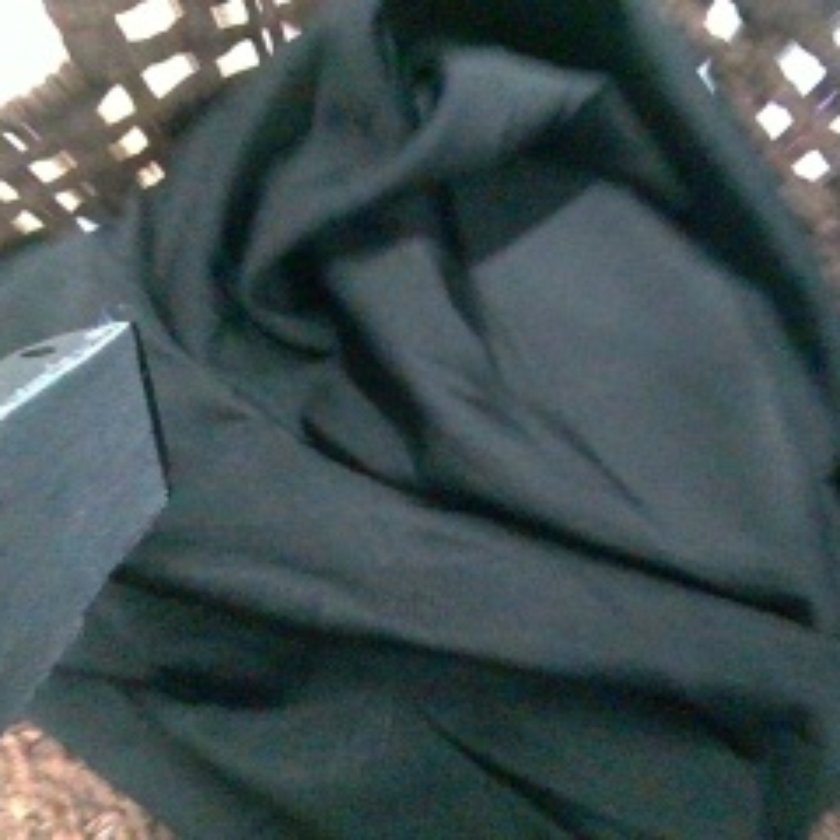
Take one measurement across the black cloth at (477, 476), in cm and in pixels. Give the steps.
Physical span ≈ 14.6 cm
Endpoints: (66, 740), (809, 264)
Span in the image = √((809 - 66)² + (740 - 264)²) = 882 px
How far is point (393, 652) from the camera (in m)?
0.110
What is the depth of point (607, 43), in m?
0.105
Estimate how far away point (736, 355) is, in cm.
10.8
